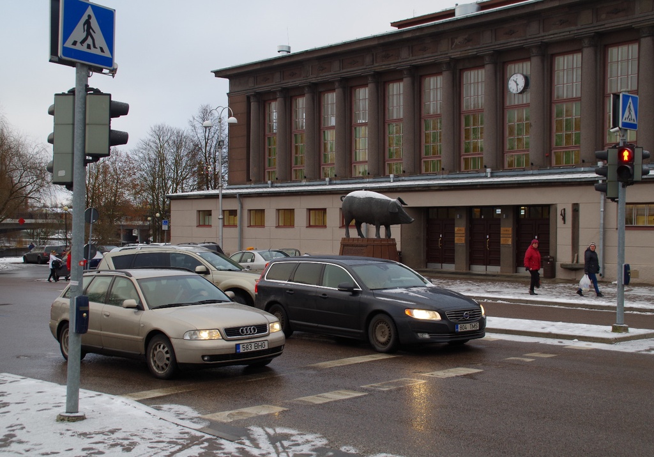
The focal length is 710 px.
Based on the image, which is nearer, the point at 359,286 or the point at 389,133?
the point at 359,286

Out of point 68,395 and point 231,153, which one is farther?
point 231,153

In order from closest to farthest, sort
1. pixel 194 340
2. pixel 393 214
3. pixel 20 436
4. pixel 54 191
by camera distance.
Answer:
pixel 20 436, pixel 194 340, pixel 393 214, pixel 54 191

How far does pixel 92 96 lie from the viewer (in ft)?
22.9

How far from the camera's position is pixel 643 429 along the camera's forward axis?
700cm

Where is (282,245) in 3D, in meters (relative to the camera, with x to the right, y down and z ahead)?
(-2.64, 1.02, 42.19)

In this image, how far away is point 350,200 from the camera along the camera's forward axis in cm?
2800

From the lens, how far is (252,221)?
44.4 m

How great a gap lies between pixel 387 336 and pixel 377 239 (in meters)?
15.8

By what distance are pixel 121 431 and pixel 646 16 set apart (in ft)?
105

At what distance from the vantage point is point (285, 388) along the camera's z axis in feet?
30.0

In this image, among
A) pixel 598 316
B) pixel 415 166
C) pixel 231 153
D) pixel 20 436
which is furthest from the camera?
pixel 231 153

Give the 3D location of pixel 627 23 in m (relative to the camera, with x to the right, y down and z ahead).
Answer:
(13.73, -9.36, 32.44)

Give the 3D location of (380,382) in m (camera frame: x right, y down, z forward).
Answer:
(0.71, 2.06, 9.51)

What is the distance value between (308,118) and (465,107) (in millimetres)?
11093

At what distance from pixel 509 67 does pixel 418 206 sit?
29.0 ft

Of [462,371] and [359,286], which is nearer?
[462,371]

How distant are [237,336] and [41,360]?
13.0 feet

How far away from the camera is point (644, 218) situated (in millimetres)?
28375

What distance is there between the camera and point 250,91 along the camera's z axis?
4875cm

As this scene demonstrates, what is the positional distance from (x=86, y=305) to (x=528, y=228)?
28831 millimetres

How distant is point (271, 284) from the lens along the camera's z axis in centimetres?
1432

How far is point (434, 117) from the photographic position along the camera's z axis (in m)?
39.9
